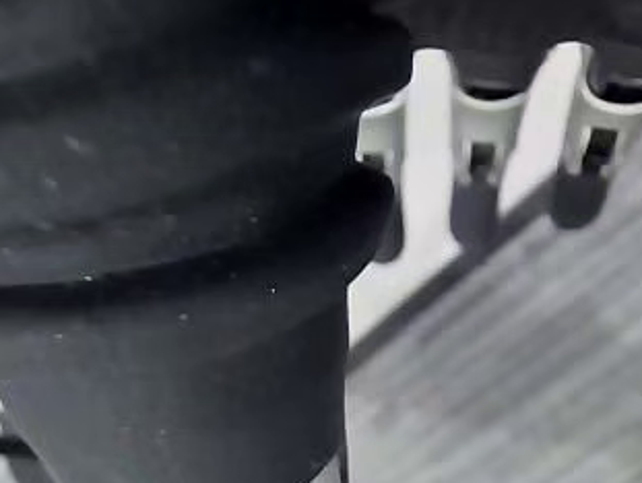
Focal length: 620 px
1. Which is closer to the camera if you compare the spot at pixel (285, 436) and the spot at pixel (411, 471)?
spot at pixel (285, 436)
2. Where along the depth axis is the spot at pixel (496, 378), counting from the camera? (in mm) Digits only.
556
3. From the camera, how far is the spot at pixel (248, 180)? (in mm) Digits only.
60
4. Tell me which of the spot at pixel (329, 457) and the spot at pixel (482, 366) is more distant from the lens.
spot at pixel (482, 366)
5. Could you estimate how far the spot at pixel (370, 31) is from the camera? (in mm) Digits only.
66
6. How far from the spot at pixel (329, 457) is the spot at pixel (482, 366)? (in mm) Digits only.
517
